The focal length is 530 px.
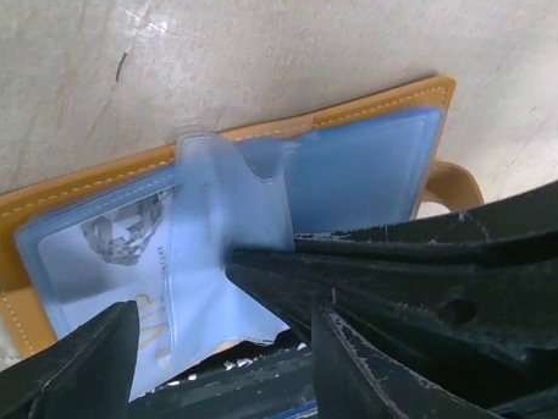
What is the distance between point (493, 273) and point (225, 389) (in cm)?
15.3

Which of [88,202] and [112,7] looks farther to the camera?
[88,202]

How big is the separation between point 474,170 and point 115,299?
0.542 feet

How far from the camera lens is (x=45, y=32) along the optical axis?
0.110 m

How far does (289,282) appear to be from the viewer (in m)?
0.159

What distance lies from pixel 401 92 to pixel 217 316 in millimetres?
99

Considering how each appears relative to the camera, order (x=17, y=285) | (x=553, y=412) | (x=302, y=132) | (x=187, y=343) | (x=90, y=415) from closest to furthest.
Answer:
(x=90, y=415) < (x=553, y=412) < (x=17, y=285) < (x=302, y=132) < (x=187, y=343)

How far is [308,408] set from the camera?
29.6 centimetres

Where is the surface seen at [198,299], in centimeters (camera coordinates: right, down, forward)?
(-2.8, 3.1, 17.8)

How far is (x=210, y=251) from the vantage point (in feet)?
0.553

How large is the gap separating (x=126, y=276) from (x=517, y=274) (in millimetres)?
107

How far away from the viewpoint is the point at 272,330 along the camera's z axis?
8.16 inches

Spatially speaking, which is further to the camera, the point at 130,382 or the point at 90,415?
the point at 130,382

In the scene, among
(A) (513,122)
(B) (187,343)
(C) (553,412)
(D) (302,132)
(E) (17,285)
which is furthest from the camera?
(A) (513,122)

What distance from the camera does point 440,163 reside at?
217 millimetres

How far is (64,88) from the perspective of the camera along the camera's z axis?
11.9 centimetres

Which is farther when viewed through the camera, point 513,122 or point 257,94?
point 513,122

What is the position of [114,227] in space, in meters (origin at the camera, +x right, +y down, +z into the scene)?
(-0.046, 0.005, 0.144)

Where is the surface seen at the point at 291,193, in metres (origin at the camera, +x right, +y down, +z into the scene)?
(0.004, -0.005, 0.171)

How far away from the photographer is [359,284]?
0.145m

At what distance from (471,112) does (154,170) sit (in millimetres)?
131

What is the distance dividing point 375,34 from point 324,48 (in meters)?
0.018

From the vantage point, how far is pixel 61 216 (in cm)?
13.5
